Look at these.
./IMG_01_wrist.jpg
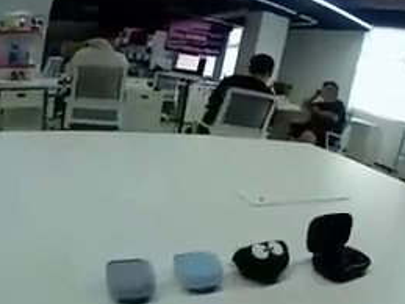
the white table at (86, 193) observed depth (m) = 0.554
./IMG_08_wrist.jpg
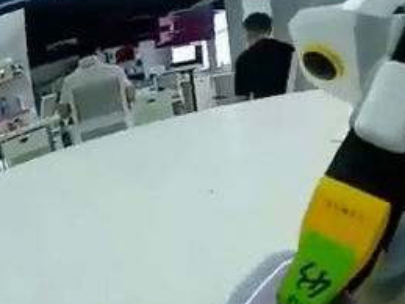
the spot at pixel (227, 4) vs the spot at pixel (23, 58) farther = spot at pixel (227, 4)
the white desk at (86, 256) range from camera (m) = 0.250
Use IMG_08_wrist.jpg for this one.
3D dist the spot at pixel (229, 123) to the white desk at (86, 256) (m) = 0.483
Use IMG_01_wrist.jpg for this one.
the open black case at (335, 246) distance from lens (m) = 0.422
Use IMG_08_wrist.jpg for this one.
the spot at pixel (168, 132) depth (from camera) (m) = 0.712
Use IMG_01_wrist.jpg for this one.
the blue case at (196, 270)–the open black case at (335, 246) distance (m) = 0.212
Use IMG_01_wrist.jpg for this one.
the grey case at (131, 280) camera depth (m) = 0.309
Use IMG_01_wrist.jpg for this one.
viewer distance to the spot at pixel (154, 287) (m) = 0.314
